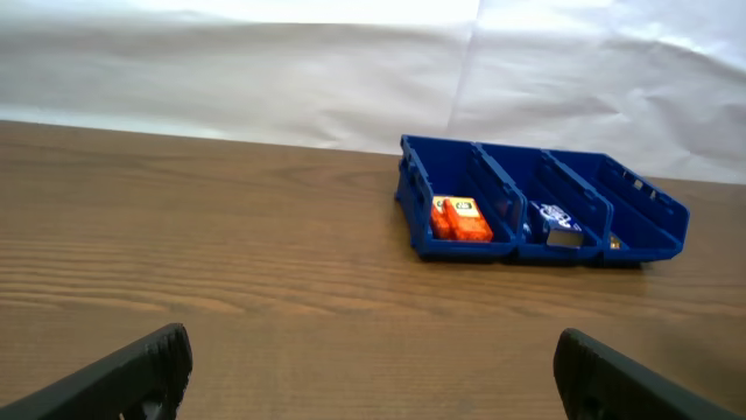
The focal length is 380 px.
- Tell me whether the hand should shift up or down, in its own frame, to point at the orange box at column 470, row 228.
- down
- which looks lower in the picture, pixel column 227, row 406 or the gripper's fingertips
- pixel column 227, row 406
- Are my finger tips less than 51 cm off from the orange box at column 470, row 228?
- yes
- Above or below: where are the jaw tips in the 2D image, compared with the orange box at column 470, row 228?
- below
